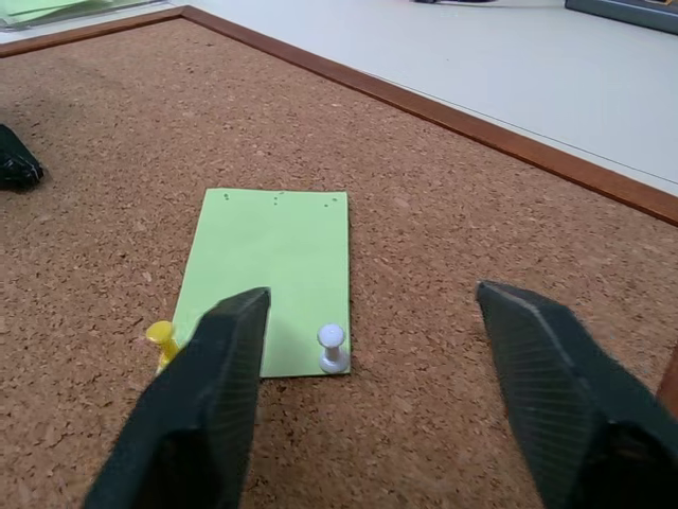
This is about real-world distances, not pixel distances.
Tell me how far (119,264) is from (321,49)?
22.3 centimetres

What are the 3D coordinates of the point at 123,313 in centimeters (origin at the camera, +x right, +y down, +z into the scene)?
(-6.0, 1.7, 11.9)

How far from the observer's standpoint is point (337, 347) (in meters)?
0.10

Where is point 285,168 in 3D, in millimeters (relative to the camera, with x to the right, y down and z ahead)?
(-20, -36, 173)

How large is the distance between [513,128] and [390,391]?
170mm

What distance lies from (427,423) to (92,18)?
1.249 feet

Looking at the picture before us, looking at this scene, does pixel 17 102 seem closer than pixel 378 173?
No

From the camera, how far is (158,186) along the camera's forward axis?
162 mm

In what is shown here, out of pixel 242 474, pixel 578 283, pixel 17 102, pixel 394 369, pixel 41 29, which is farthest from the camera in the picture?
pixel 41 29

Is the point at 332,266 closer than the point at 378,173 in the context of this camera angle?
Yes

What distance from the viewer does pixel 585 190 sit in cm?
16.7

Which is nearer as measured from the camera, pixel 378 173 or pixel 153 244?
pixel 153 244

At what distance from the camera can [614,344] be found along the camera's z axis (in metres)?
0.12

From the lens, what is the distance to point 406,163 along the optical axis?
17.7 centimetres

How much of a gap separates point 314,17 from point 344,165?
0.744 ft

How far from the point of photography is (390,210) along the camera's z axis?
155mm

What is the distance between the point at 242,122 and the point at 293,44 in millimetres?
129

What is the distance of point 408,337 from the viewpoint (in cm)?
11.5

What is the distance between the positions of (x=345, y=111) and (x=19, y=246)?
15.0 centimetres

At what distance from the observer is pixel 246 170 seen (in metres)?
0.17

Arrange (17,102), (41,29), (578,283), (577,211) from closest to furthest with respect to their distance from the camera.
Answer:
(578,283), (577,211), (17,102), (41,29)

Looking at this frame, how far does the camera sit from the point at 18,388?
0.10 m

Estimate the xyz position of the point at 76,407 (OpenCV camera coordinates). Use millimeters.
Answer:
(-61, 37, 99)
